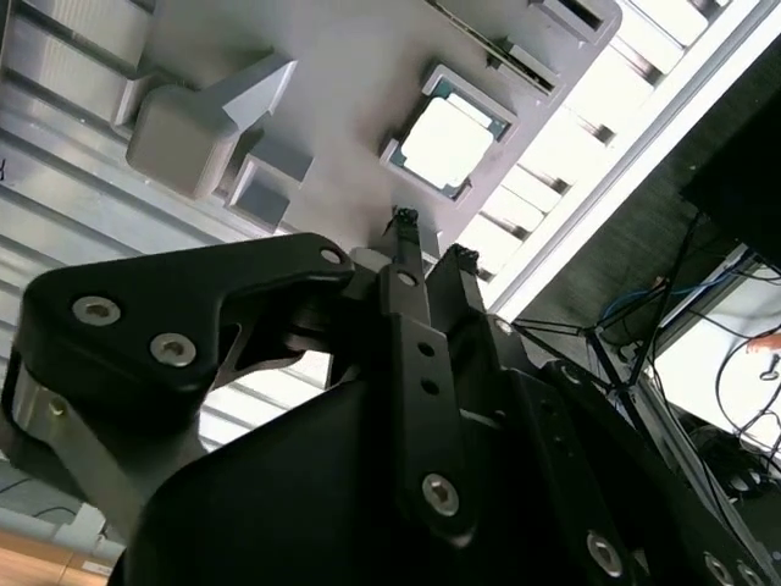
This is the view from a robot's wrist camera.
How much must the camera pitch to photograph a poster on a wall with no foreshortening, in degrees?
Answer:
roughly 57 deg
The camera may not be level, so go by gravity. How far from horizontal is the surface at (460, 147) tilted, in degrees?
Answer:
roughly 1 deg
